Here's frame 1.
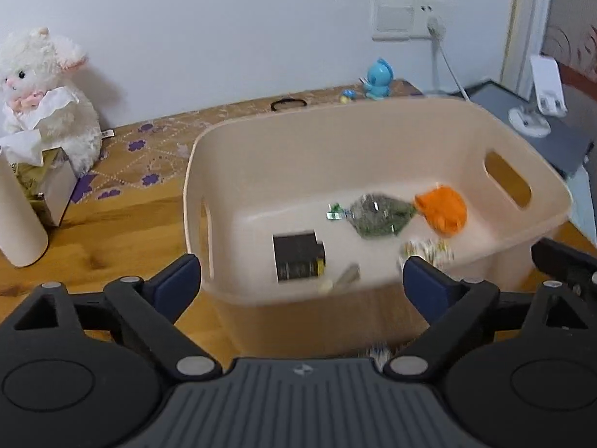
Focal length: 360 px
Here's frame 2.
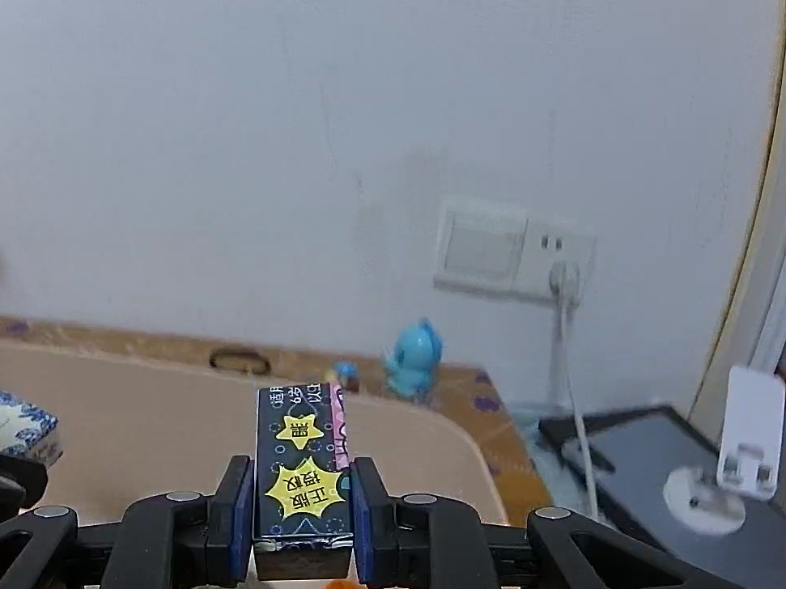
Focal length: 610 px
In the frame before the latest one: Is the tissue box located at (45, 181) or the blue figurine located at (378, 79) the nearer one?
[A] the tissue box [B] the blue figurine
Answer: A
